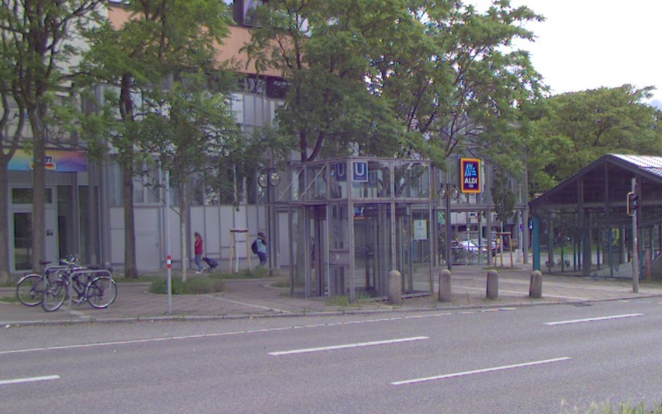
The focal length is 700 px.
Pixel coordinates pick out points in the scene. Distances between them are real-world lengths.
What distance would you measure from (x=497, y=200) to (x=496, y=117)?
26.0ft

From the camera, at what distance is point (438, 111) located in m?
33.4

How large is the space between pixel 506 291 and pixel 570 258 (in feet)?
42.9

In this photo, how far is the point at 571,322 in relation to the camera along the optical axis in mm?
12716

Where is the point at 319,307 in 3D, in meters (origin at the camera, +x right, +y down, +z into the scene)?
(-0.24, 2.17, 15.69)

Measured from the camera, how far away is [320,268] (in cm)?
1876

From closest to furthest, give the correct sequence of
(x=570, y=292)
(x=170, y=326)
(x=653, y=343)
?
1. (x=653, y=343)
2. (x=170, y=326)
3. (x=570, y=292)

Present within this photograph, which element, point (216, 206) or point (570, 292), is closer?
point (570, 292)

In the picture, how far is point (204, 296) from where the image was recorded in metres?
17.7

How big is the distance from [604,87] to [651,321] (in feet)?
85.9

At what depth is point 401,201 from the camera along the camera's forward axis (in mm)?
18962

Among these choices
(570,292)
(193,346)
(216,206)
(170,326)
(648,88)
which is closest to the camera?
(193,346)

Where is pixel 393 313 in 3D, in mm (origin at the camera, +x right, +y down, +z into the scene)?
(1380, 2254, 15264)

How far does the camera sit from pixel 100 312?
14511 millimetres

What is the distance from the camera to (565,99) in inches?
1389

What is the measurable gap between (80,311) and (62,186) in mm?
16378

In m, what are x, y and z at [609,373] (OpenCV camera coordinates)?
(3.14, 1.80, 7.76)

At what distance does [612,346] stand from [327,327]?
518cm

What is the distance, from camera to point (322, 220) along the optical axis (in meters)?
17.6

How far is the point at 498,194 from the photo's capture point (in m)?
34.9

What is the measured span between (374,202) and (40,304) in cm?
834

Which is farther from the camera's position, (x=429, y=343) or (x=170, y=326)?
(x=170, y=326)

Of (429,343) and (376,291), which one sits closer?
(429,343)
